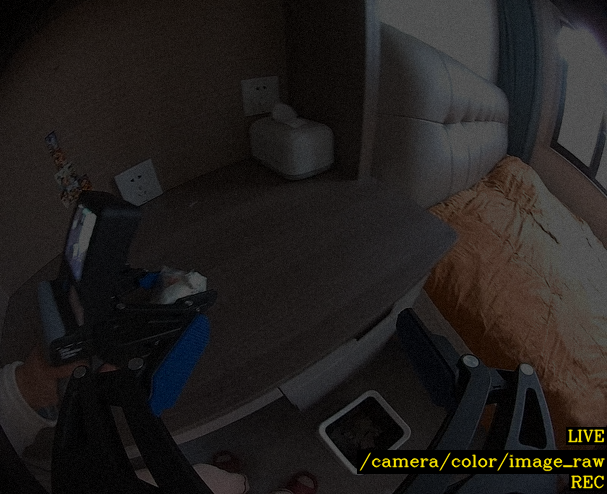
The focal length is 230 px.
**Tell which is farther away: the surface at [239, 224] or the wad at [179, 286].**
Looks like the surface at [239, 224].

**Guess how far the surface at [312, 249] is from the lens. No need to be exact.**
Roughly 29 centimeters.

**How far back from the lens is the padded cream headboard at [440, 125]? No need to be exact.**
That's 54 centimeters.

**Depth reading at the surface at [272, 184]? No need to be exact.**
Maybe 41 centimeters.

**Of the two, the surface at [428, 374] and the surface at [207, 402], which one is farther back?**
The surface at [207, 402].

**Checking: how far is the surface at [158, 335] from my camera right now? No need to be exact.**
Around 13 centimeters.

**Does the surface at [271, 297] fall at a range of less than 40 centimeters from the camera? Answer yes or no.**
yes

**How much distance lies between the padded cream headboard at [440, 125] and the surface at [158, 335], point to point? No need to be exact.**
approx 78 centimeters

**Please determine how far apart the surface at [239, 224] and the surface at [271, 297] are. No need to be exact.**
It comes to 14 centimeters.

